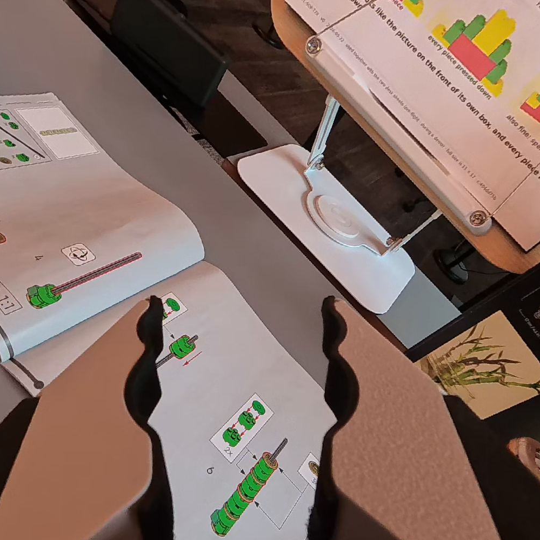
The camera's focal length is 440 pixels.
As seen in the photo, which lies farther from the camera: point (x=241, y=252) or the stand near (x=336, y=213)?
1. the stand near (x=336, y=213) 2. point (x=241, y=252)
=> 1
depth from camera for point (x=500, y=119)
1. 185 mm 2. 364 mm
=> 2
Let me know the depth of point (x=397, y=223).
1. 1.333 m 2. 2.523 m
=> 2
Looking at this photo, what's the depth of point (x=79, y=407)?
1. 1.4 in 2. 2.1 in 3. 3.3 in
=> 3
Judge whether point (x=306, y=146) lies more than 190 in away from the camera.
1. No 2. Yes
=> 1
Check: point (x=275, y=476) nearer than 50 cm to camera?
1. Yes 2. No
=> 1
